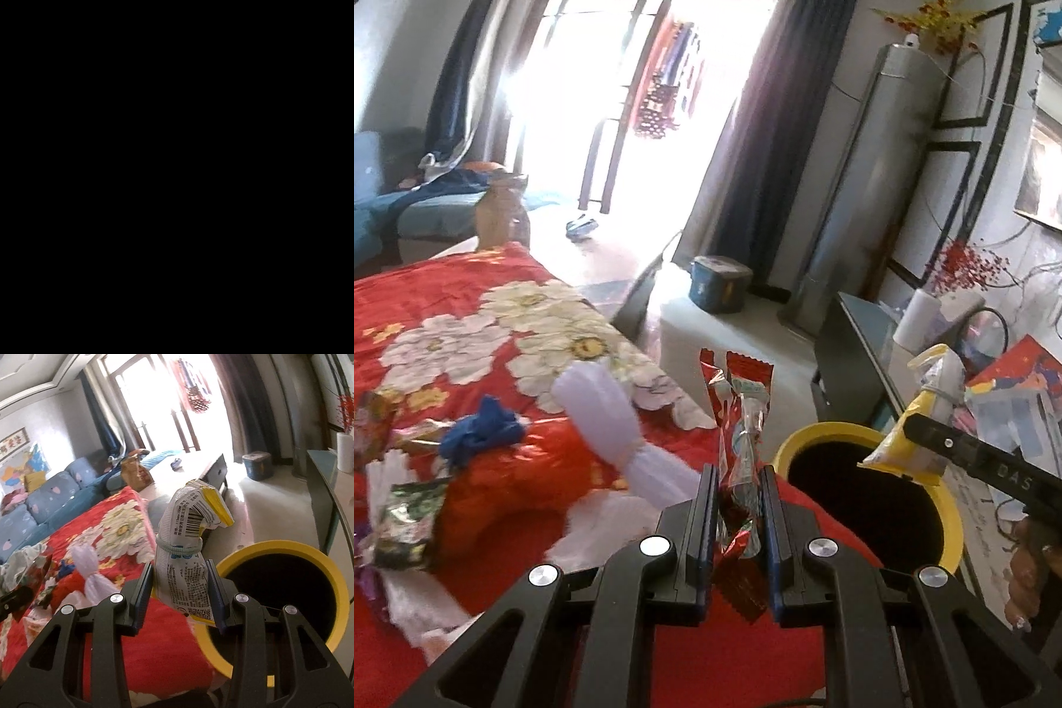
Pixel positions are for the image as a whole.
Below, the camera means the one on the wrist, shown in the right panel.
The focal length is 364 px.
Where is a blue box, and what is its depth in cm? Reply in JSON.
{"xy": [721, 284], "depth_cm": 184.7}
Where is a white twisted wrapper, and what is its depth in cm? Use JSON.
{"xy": [617, 426], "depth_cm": 22.7}
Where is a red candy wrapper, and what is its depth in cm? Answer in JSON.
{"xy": [741, 437], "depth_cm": 11.8}
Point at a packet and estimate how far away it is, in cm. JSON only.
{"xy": [898, 451], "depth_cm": 23.6}
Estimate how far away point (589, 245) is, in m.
1.113
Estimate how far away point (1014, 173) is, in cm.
86.4
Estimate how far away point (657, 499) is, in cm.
21.1
